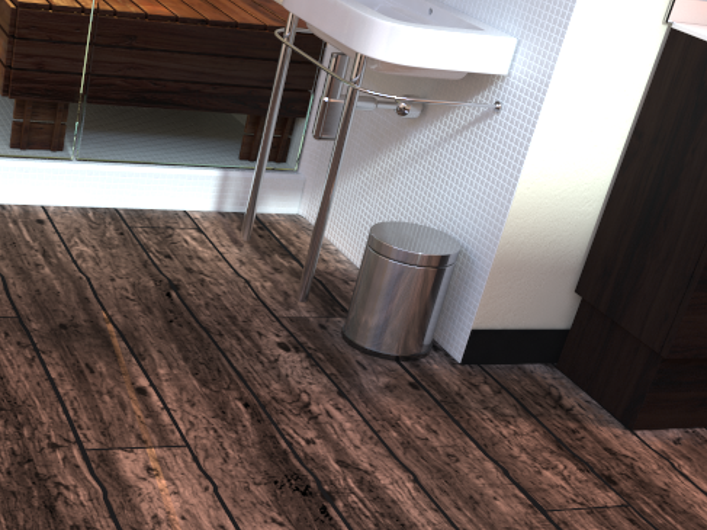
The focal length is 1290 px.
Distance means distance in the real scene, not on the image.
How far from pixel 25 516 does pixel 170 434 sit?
0.43m

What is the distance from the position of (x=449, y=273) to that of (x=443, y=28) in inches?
21.7

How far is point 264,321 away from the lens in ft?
10.2

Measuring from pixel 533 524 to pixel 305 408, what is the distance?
21.6 inches

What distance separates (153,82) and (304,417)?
1294 millimetres

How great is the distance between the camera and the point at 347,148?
368 centimetres

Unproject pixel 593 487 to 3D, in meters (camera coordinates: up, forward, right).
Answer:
(-0.46, 2.67, 0.49)

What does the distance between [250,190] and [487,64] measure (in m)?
0.81

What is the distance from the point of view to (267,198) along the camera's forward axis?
3.87 metres

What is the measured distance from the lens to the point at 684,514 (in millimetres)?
2641

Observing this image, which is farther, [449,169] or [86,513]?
[449,169]

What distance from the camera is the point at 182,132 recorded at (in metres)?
3.68

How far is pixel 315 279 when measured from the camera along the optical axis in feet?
11.3

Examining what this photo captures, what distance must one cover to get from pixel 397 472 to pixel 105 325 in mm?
797

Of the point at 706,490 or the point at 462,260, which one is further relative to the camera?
the point at 462,260

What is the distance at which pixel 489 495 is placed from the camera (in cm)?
255

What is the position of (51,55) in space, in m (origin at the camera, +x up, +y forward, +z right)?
(0.56, 3.43, -0.81)

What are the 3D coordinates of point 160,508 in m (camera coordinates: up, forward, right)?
(-0.43, 2.25, -0.34)

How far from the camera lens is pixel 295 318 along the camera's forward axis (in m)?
3.18

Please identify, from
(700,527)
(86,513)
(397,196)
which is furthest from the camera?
(397,196)

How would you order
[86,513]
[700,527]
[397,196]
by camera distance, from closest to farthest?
[86,513] < [700,527] < [397,196]

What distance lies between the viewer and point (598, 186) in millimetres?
3034

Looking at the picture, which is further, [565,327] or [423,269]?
[565,327]
